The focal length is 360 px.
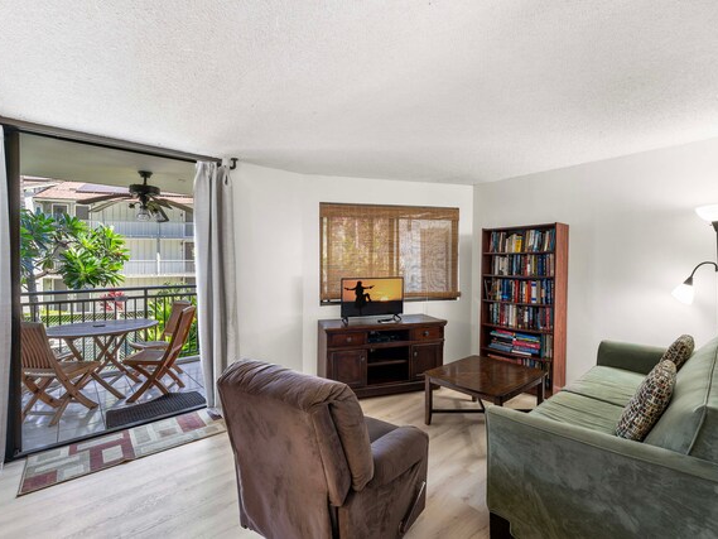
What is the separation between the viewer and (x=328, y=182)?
388cm

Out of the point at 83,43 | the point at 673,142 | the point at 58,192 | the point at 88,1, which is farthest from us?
the point at 58,192

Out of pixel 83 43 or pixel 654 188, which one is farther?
pixel 654 188

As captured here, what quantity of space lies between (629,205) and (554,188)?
2.30 ft

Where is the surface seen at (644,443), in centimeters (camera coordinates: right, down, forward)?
(110, 67, 135)

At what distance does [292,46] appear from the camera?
5.04ft

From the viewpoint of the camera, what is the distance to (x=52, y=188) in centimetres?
616

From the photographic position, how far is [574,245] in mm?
3457

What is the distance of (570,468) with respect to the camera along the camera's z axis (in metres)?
1.43

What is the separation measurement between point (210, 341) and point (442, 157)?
2.63 metres

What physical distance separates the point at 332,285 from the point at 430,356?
4.24 ft

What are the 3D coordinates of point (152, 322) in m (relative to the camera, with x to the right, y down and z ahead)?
(-2.10, 0.54, 3.69)

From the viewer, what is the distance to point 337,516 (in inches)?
53.6

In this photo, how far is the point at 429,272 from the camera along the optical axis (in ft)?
13.9

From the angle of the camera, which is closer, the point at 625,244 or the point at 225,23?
the point at 225,23

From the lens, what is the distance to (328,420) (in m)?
1.31

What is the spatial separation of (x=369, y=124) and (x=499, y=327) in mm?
2603

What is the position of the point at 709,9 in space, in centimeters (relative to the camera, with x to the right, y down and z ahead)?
(129, -96, 127)

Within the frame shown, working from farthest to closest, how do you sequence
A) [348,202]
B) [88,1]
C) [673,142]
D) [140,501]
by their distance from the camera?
[348,202], [673,142], [140,501], [88,1]

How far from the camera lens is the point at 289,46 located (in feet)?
5.05

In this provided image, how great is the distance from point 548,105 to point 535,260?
1836 mm

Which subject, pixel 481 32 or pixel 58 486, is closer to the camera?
pixel 481 32

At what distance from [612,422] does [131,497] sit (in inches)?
107
